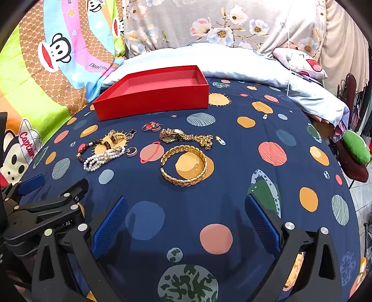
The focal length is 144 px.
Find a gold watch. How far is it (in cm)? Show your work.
Position in the image: (177, 135)
Edge pixels: (159, 134), (212, 142)
Size in the image = √((212 − 159)² + (142 − 134)²) = 54 px
Real size ≈ 7.7 cm
Depth = focal length × real size ÷ size in the image = 144 × 7.7 ÷ 54 = 20.5 cm
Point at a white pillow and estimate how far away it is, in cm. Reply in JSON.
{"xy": [232, 67], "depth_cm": 45.5}
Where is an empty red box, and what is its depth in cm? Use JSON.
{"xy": [153, 97], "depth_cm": 24.6}
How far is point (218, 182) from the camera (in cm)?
15.6
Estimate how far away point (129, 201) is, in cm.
14.3
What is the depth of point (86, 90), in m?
0.400
